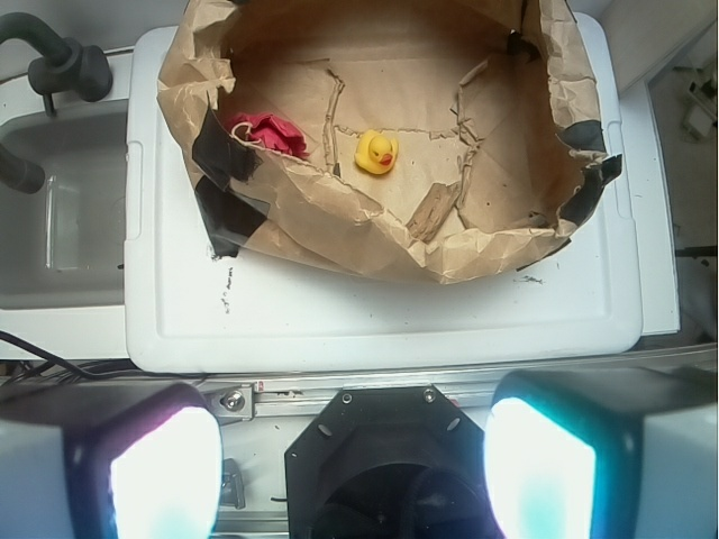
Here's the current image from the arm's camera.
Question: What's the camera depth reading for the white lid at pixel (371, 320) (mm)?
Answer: 286

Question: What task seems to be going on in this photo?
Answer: A gripper seems to be positioned to pick items out of an open paper bag.

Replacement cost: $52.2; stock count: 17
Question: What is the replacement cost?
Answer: $52.2

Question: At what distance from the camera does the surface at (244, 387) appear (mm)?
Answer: 280

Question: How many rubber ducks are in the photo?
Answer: One

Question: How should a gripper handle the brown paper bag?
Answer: Grip it gently and lift it slowly, because the crinkled paper could tear.

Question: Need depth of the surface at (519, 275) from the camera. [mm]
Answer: 289

